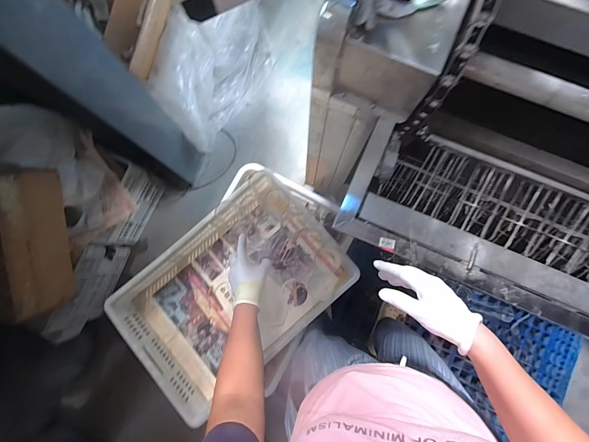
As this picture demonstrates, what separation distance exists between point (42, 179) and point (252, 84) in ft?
3.863

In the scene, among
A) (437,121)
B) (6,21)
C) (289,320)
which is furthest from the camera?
(437,121)

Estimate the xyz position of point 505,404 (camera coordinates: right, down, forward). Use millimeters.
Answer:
(263, 229, 376)

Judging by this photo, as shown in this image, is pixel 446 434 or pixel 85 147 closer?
pixel 446 434

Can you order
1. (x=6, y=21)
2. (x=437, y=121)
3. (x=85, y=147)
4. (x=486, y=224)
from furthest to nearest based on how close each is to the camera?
(x=85, y=147) > (x=437, y=121) > (x=486, y=224) > (x=6, y=21)

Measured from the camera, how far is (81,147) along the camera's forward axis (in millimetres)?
1297

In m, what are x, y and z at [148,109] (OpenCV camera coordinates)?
(-0.539, -0.411, 1.080)

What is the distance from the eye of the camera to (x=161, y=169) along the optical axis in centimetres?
159.6

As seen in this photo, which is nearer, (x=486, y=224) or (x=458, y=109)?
(x=486, y=224)

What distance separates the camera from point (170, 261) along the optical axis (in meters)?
0.872

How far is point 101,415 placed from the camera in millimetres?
1632

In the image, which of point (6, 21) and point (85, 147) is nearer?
point (6, 21)

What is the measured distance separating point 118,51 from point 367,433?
1.483 m

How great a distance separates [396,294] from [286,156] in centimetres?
136.3

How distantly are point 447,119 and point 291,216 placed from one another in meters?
0.664

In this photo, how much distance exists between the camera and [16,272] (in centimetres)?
100.6

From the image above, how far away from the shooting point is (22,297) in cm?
105.9

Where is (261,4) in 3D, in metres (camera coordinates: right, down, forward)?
(-0.205, -1.316, 1.794)

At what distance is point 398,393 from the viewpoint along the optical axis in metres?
0.433

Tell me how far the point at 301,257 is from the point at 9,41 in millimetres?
831

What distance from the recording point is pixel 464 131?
106.2cm

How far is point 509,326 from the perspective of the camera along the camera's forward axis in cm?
143.6

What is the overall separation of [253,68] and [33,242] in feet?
4.576
